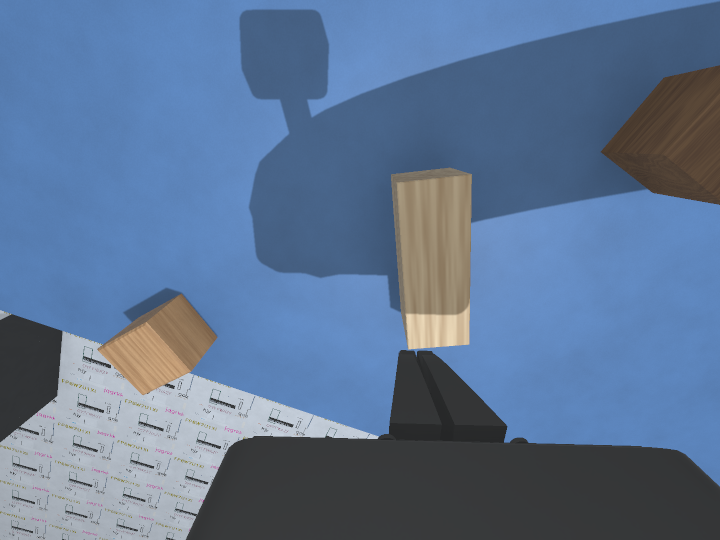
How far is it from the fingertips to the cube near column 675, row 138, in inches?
The fingertips are 6.7 inches from the cube near column 675, row 138.
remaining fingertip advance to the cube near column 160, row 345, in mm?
Around 60 millimetres to go.
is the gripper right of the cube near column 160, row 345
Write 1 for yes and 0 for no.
1
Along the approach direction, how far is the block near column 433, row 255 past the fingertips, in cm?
Looks like 5.4 centimetres.
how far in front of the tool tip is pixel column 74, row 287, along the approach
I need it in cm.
Close to 10.6 centimetres.
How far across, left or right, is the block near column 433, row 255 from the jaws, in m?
0.016 metres right, approximately.
